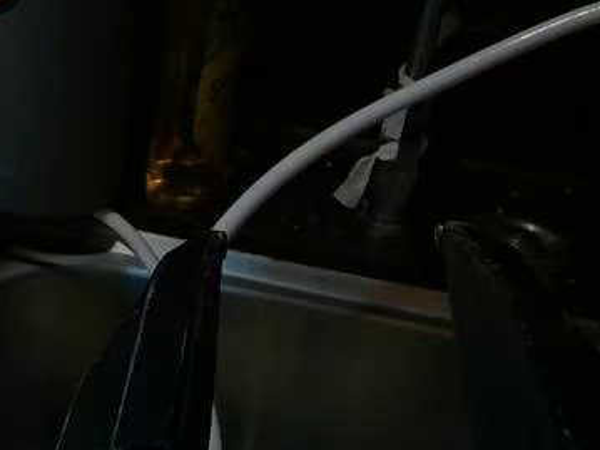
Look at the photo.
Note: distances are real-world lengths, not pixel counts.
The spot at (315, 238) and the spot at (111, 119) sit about 16.7cm from each other.
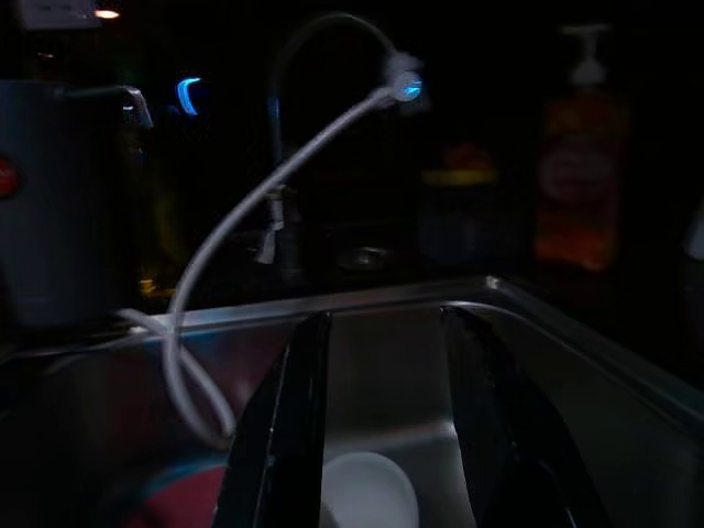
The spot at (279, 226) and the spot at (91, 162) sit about 20.9cm from each other.
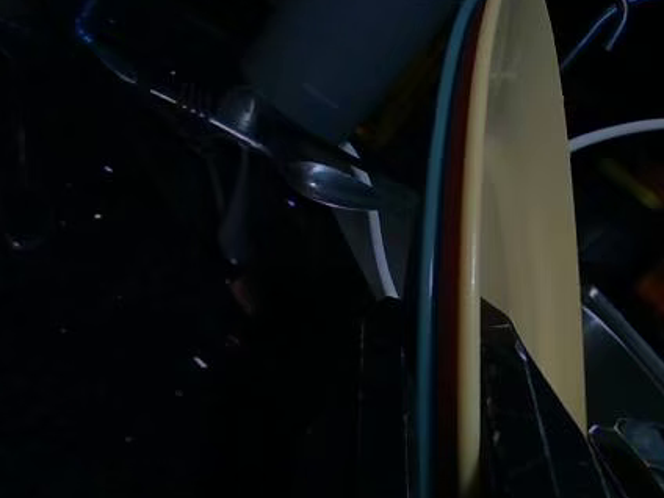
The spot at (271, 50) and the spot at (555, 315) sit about 34.6cm from each other.
